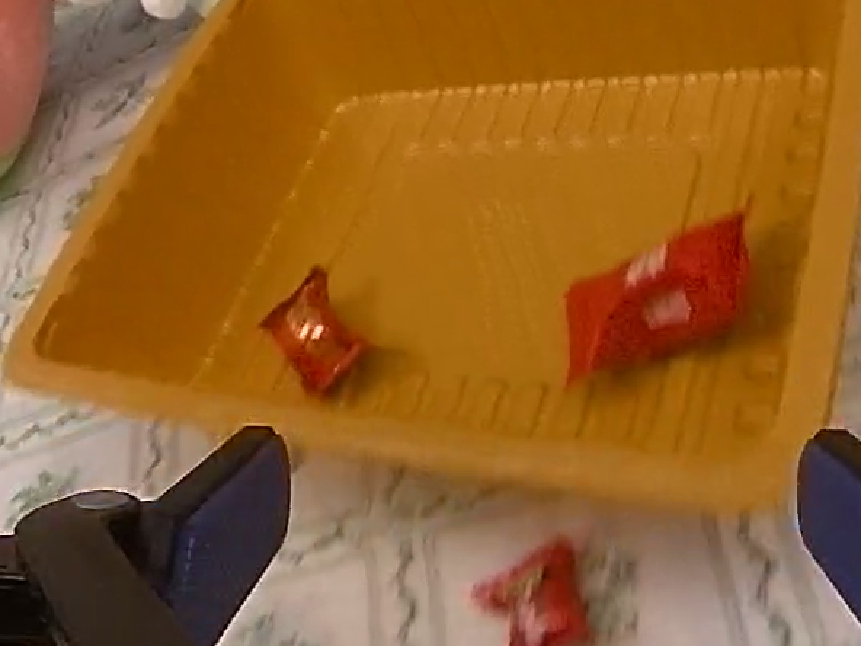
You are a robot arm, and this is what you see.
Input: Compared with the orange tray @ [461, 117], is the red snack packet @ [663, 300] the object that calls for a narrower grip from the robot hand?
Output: Yes.
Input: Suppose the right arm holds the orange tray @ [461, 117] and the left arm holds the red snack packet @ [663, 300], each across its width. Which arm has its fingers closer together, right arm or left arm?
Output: Left arm.
